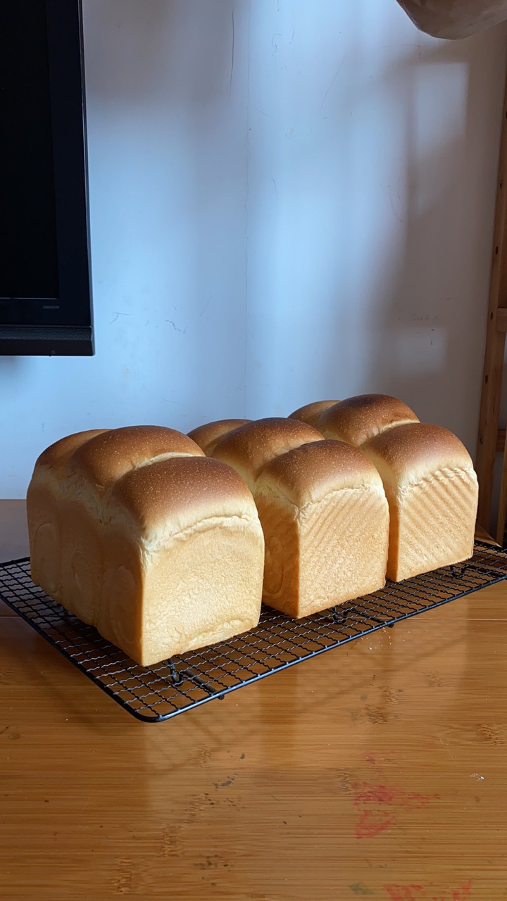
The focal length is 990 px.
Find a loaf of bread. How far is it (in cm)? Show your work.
Location: (146, 540)
Opposite edges: (40, 457), (254, 624)
Apparent size = √((254 - 40)² + (624 - 457)²) = 271 px
Actual size ≈ 21.0 cm
Distance from the camera = focal length · actual size / apparent size = 990 · 21.0 / 271 = 76.7 cm
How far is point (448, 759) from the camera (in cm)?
67.4
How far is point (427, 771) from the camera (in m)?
0.662
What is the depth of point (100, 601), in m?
0.777
